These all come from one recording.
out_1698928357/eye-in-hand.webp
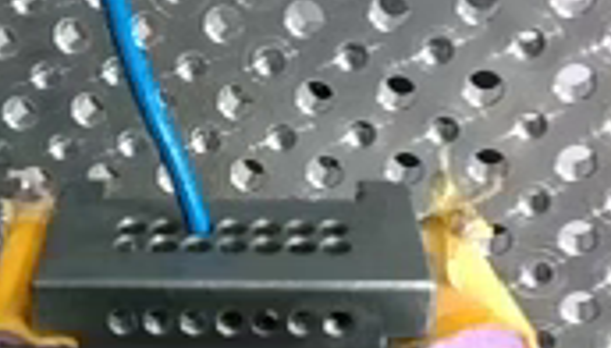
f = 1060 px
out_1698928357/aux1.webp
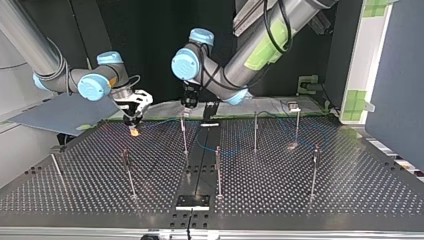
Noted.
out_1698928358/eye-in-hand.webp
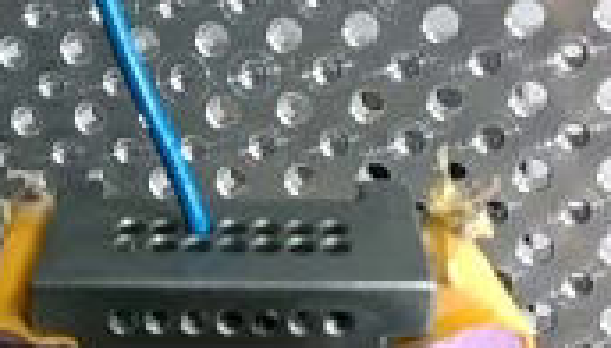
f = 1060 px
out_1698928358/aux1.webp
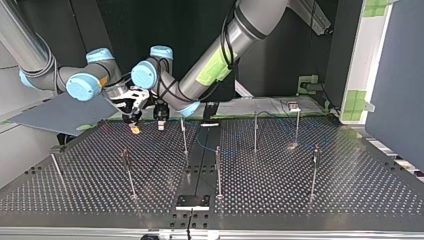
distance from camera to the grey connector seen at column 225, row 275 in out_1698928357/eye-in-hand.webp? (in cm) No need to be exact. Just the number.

11

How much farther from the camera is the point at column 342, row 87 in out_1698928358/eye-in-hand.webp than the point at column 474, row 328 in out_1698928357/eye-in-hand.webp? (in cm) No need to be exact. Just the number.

16

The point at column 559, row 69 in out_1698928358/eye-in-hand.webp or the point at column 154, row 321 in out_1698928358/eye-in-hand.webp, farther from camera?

point at column 559, row 69 in out_1698928358/eye-in-hand.webp

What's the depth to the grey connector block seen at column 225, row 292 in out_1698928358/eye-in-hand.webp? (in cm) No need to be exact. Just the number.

11

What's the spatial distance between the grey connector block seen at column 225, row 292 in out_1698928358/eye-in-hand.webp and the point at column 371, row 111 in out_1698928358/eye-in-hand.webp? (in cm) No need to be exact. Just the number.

17

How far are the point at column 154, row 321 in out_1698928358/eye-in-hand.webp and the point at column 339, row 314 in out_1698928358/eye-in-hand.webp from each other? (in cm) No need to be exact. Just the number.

2

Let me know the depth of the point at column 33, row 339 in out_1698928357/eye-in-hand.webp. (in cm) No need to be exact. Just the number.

11

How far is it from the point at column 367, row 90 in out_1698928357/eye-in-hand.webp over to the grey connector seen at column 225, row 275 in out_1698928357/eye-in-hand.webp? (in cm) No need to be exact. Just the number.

15

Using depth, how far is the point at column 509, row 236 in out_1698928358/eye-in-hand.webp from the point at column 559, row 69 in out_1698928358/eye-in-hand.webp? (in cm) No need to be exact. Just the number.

5

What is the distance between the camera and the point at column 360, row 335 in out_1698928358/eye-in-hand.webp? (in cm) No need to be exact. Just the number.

11

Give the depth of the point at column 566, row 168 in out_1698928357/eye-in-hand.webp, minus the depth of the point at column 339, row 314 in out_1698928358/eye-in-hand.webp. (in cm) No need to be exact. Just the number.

14

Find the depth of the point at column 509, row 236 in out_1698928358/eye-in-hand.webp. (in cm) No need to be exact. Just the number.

28

